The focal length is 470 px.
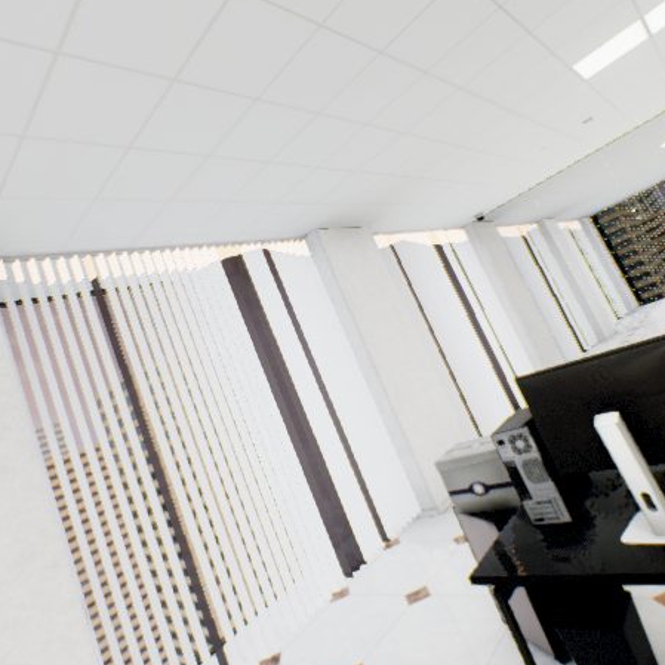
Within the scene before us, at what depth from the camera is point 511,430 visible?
1.83 meters

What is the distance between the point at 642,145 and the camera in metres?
7.65

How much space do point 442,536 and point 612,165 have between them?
7.23 metres

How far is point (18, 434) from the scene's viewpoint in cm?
243

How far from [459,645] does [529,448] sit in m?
1.49

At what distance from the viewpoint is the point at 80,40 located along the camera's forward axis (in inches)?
63.5

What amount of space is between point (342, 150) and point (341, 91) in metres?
0.74

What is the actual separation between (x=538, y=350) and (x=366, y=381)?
4.17m

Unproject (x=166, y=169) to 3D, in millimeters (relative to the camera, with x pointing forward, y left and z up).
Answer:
(2651, 973, 960)

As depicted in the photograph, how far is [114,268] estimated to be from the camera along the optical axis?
3.70 metres

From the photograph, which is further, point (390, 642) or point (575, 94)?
point (575, 94)

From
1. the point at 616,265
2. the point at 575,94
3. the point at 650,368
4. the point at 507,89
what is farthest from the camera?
the point at 616,265

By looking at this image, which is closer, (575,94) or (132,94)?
(132,94)

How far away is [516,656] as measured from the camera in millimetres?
2419

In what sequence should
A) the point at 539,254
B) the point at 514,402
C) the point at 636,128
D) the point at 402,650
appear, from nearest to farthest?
1. the point at 402,650
2. the point at 636,128
3. the point at 514,402
4. the point at 539,254

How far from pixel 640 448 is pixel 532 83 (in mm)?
3185

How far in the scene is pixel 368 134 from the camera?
329cm

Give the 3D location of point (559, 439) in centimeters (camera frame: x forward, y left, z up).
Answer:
(166, -75, -35)

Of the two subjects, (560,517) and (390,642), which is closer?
(560,517)

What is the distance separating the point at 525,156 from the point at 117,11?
4993 millimetres

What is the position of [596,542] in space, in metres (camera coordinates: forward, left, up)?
(1.58, -0.81, -0.64)

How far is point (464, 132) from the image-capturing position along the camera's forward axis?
4.01 m

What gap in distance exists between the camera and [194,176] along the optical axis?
2.86 m
